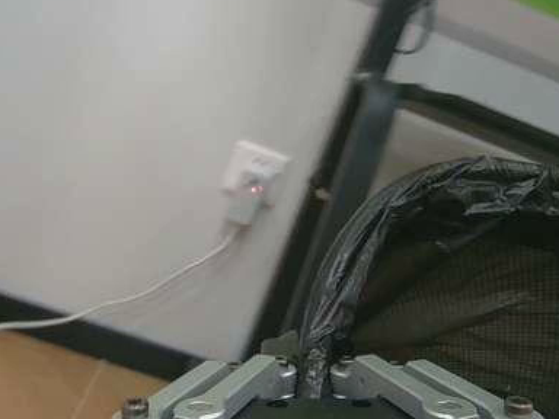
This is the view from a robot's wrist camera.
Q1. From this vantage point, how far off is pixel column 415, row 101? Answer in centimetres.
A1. Roughly 62.9 cm.

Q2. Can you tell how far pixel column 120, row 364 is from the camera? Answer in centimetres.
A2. That's 96.3 cm.

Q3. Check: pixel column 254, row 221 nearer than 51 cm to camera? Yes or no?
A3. No.

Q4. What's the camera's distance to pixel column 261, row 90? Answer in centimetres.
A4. It's about 88.1 cm away.

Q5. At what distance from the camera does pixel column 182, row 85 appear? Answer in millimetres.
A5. It's roughly 875 mm from the lens.

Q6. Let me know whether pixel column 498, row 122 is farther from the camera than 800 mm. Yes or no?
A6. No.

